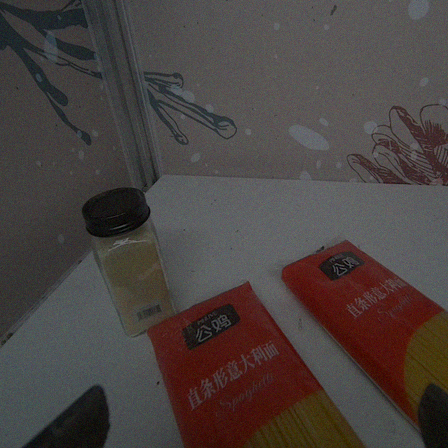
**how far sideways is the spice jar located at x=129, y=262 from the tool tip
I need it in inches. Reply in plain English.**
About 3.6 inches left, I think.

